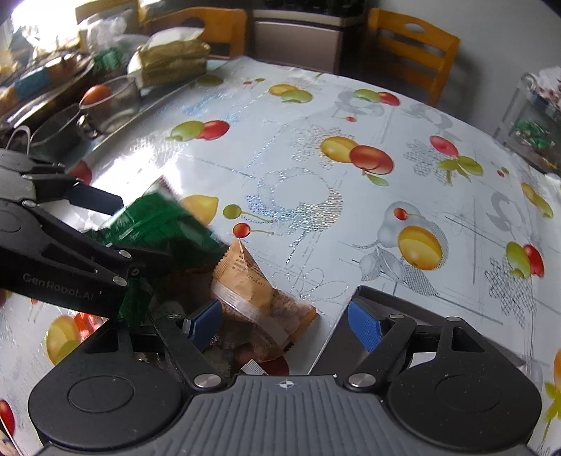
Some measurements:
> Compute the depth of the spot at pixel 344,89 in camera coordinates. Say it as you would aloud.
Forty-four centimetres
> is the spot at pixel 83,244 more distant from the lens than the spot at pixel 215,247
No
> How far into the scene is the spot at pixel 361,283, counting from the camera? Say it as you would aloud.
Twenty-three centimetres
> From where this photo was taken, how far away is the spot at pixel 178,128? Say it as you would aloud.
Thirty-five centimetres
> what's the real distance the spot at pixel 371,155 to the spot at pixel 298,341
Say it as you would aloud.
Twenty-six centimetres
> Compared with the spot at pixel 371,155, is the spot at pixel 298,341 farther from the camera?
No
